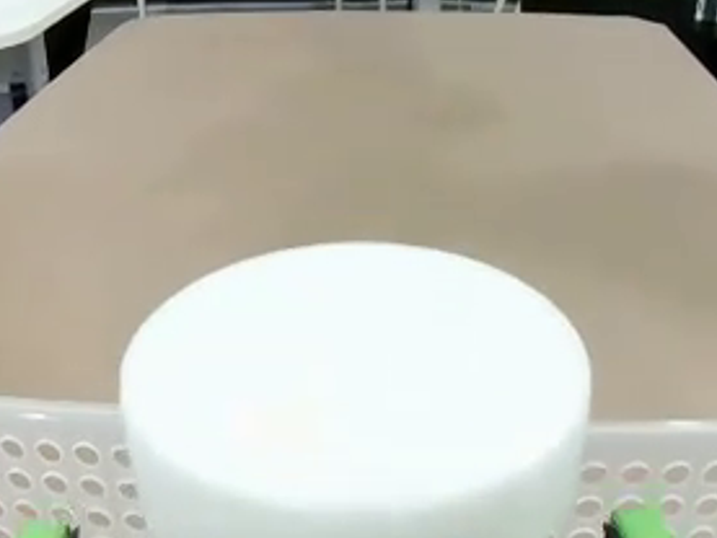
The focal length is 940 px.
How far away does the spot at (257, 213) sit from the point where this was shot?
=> About 54.3 cm
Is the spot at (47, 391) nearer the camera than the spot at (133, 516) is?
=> No
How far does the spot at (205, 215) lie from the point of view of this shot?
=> About 53.8 cm
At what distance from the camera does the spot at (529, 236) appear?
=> About 51.3 cm
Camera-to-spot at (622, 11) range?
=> About 189.7 cm
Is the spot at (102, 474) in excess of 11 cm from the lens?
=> Yes
